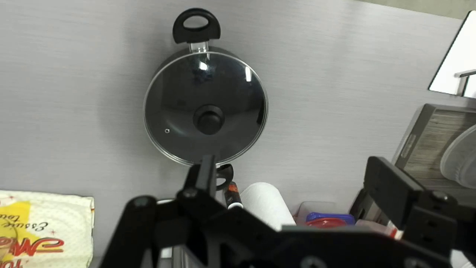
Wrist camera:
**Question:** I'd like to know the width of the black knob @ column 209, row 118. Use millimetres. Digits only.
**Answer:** 61

